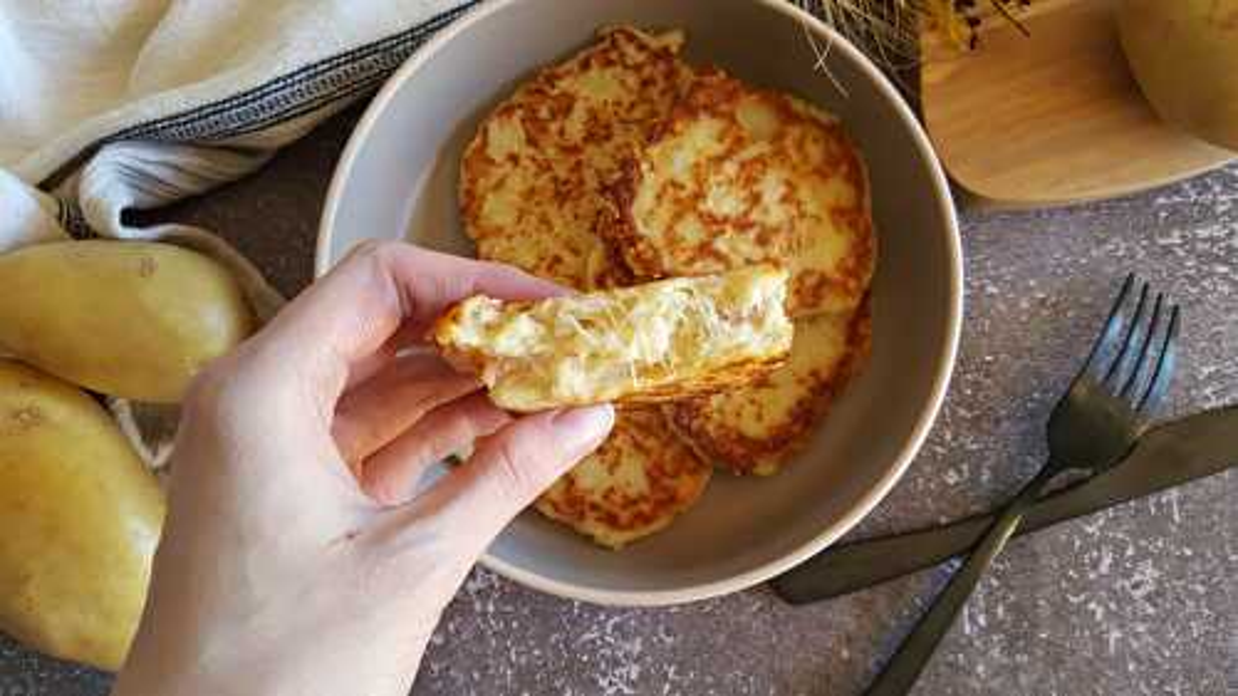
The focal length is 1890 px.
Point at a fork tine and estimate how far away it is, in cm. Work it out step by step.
Location: (1145, 350)
Edges: (1132, 404), (1162, 293)
Size in pixels = √((1162 − 1132)² + (404 − 293)²) = 115 px
True size ≈ 3.6 cm
Distance = focal length × true size ÷ size in pixels = 1890 × 3.6 ÷ 115 = 59.2 cm
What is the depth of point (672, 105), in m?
0.602
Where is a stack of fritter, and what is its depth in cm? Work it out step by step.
Location: (679, 211)
Edges: (615, 28), (744, 469)
Size in pixels = √((744 − 615)² + (469 − 28)²) = 459 px
True size ≈ 14.3 cm
Distance = focal length × true size ÷ size in pixels = 1890 × 14.3 ÷ 459 = 58.9 cm
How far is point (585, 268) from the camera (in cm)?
59.0
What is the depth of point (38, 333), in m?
0.541
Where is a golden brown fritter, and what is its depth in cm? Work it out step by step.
Location: (622, 340)
Edges: (444, 355), (791, 325)
Size in pixels = √((791 − 444)² + (355 − 325)²) = 348 px
True size ≈ 8.4 cm
Distance = focal length × true size ÷ size in pixels = 1890 × 8.4 ÷ 348 = 45.6 cm
